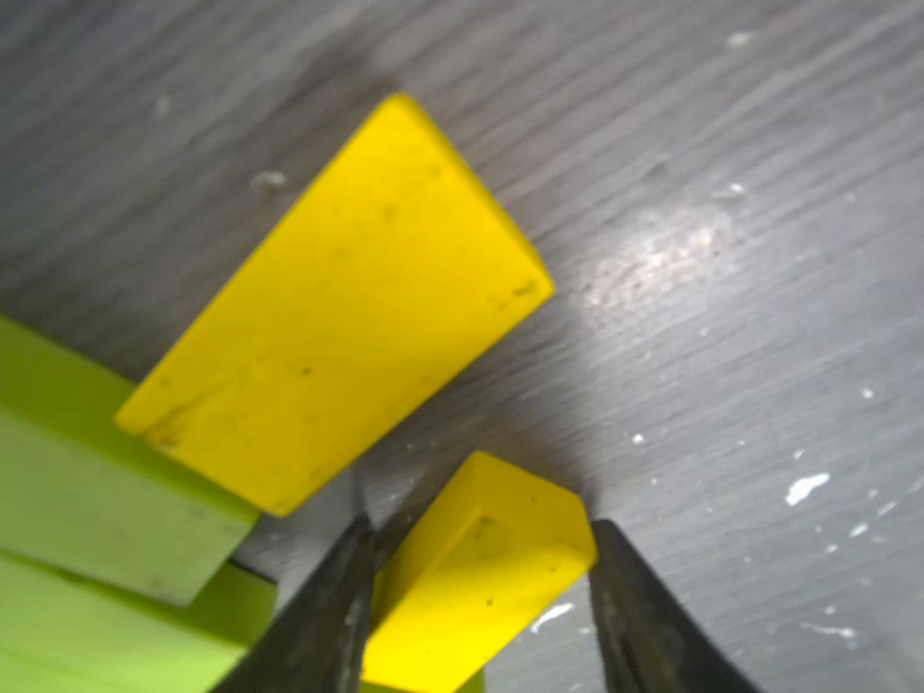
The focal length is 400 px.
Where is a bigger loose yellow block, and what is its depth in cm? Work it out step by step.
Position in the image: (342, 309)
Edge pixels: (253, 252), (424, 401)
Span in pixels = sqrt((424 - 253)**2 + (401 - 252)**2) = 227 px
Actual span ~ 2.8 cm
Depth = focal length * actual span / span in pixels = 400 * 2.8 / 227 = 4.9 cm
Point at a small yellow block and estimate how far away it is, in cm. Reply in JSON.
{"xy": [480, 572], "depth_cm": 7.7}
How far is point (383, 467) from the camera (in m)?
0.082
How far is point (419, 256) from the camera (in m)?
0.048
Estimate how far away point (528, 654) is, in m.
0.120
